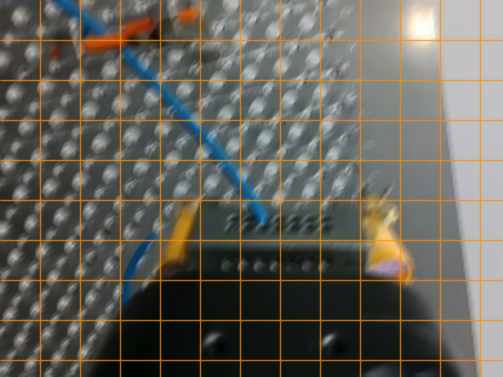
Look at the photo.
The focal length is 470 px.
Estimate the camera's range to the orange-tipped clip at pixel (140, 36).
About 0.160 m
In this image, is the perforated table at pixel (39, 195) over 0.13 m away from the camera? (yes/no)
Yes
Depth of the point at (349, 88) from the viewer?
About 0.287 m
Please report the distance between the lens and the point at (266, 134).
About 0.297 m
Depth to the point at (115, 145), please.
About 0.303 m
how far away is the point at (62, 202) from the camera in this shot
About 0.314 m
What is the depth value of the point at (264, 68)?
About 0.286 m
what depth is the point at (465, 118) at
About 0.302 m
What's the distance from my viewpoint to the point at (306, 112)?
About 0.292 m
